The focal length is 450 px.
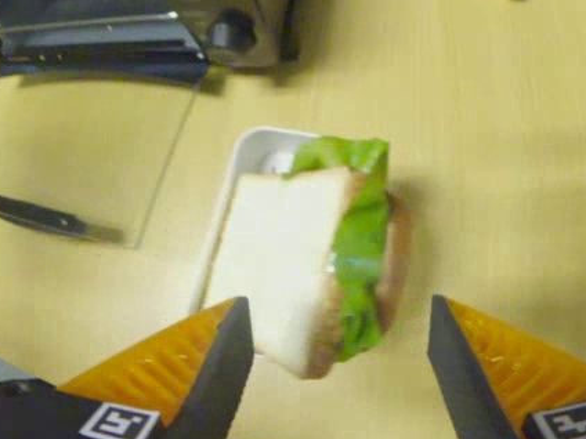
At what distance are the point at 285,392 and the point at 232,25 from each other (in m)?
0.29

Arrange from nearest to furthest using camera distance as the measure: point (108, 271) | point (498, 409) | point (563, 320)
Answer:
1. point (498, 409)
2. point (563, 320)
3. point (108, 271)

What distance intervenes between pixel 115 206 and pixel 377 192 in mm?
250

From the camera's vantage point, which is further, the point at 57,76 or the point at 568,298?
the point at 57,76

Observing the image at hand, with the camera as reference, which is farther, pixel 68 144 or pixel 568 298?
pixel 68 144

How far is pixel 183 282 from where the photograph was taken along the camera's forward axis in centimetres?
33.7

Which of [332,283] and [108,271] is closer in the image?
[332,283]

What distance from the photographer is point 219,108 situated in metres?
0.36

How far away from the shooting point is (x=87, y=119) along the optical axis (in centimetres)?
39.1

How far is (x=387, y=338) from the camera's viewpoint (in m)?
0.30

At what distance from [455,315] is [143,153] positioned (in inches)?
12.10

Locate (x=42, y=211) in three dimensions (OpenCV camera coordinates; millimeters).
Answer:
(-215, 4, 348)

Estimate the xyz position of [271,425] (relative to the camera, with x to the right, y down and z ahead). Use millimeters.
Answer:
(-21, 177, 303)

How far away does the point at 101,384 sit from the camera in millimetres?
98

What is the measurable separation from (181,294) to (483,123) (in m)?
0.27

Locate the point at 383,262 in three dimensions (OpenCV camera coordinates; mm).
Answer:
(38, 22, 194)

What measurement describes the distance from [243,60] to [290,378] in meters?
0.27

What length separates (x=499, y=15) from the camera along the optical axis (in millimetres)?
326

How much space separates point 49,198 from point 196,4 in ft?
0.82

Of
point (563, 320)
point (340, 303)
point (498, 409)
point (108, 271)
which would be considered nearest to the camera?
point (498, 409)

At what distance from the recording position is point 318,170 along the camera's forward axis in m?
0.22

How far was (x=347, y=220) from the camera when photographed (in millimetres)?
195

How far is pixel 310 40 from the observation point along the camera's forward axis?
0.36 metres
